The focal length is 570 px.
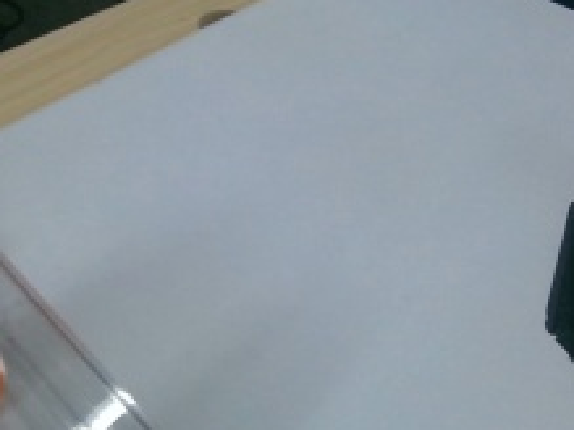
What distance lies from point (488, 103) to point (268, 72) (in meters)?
0.163

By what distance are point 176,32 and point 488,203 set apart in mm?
281

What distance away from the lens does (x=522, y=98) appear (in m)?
0.444

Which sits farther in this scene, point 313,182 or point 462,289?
point 313,182

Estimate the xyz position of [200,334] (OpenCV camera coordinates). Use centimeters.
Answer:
(-4.2, 5.7, 27.3)

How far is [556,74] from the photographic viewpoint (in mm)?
471

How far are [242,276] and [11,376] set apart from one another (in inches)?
4.70

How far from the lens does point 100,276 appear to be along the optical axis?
282 mm

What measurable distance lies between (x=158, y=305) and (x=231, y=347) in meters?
0.042

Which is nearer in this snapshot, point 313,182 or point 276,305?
point 276,305

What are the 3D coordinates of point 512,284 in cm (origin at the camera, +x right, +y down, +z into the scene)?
(12.2, 3.8, 32.9)

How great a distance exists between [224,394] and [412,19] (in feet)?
1.208

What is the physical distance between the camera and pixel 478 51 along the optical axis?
475mm

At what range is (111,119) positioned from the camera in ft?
1.168

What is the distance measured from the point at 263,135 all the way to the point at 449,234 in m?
0.129

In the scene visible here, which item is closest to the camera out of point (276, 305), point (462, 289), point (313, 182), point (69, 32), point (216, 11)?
point (276, 305)

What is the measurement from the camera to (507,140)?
409 mm

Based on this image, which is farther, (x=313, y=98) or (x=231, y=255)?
(x=313, y=98)

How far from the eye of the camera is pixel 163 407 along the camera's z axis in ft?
0.814

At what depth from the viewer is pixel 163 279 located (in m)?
0.289

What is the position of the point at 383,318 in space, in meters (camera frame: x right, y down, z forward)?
(0.048, 0.052, 0.299)

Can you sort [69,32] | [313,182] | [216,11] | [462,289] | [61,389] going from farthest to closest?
[216,11], [69,32], [313,182], [462,289], [61,389]

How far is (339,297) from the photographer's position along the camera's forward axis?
30.2cm
